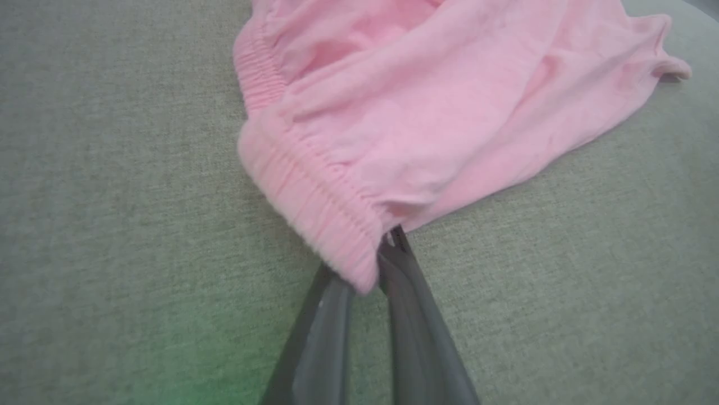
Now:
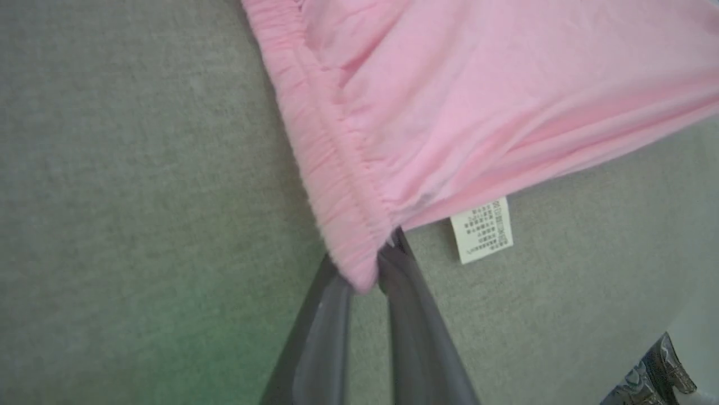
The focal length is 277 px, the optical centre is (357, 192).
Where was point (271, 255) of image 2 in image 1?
[222, 216]
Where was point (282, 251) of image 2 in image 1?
[233, 213]
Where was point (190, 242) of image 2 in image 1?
[148, 198]
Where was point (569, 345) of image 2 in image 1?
[616, 374]
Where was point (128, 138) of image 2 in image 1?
[124, 117]
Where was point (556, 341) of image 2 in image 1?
[593, 365]
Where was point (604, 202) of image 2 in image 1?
[623, 197]
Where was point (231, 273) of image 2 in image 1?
[178, 229]
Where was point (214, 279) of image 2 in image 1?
[160, 233]
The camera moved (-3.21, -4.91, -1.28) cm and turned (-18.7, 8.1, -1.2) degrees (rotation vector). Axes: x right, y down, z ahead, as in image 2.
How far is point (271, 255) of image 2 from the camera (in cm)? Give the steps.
Match in image 1: (222, 216)
Lens distortion: small
Without the rotation = (222, 216) rotated by (18.7, -8.1, 1.2) degrees = (165, 118)
Disparity in y = 118 - 255 = -137 px
Pixels from centre = 118 - 192 = -74 px
Depth = (focal length · move down - pixels from centre · move ahead) / disparity = (277 · (-4.91) - (-74) · (-1.28)) / (-137) = (-1360.07 - 94.72) / (-137) = -1454.79 / (-137) = 10.6 cm
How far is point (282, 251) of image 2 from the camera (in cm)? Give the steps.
Match in image 1: (233, 213)
Lens distortion: small
Without the rotation = (233, 213) rotated by (18.7, -8.1, 1.2) degrees = (178, 115)
Disparity in y = 115 - 251 = -136 px
Pixels from centre = 115 - 192 = -77 px
Depth = (focal length · move down - pixels from centre · move ahead) / disparity = (277 · (-4.91) - (-77) · (-1.28)) / (-136) = (-1360.07 - 98.56) / (-136) = -1458.63 / (-136) = 10.7 cm
